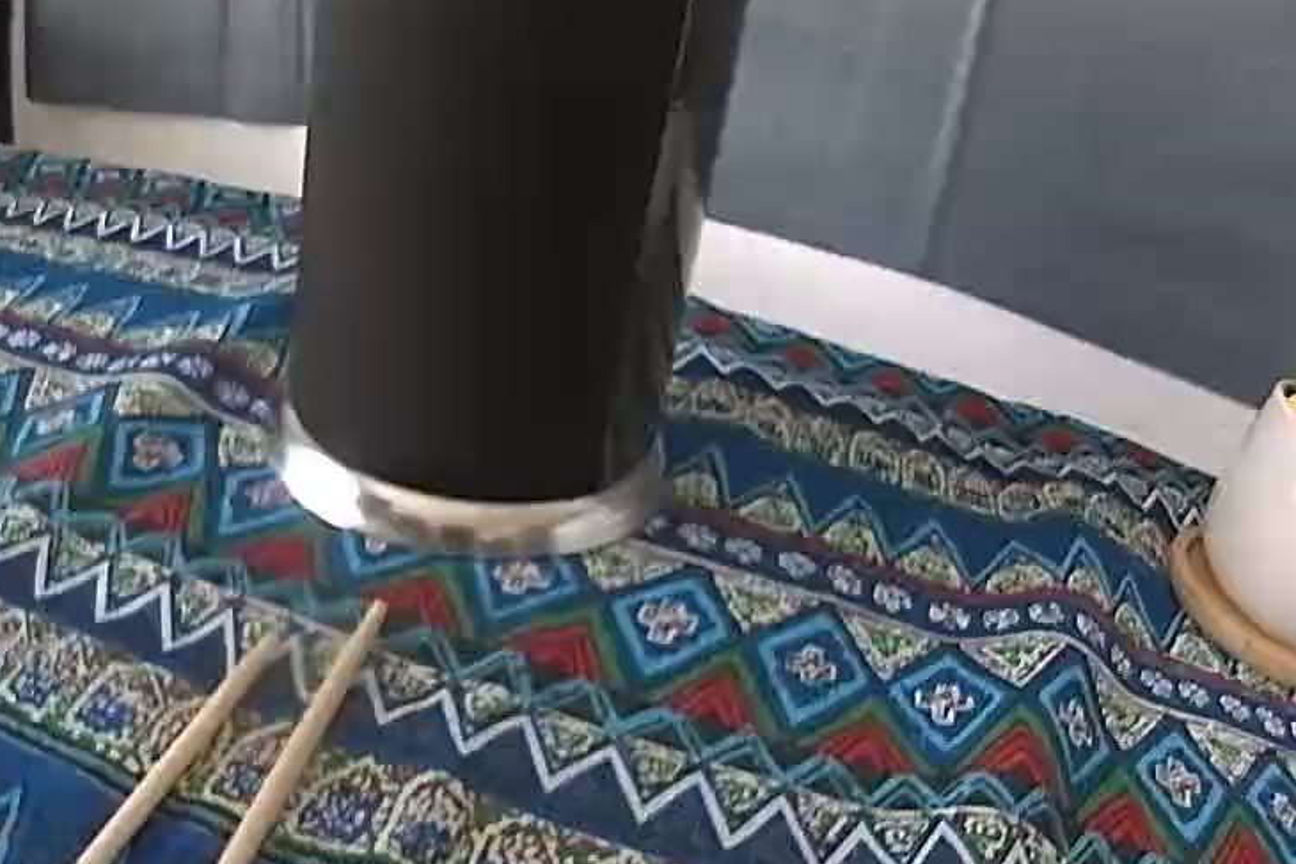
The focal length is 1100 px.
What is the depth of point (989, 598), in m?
0.293
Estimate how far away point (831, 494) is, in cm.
33.3
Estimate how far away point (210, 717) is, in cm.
21.7
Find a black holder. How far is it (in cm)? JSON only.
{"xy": [526, 54], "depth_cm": 21.3}
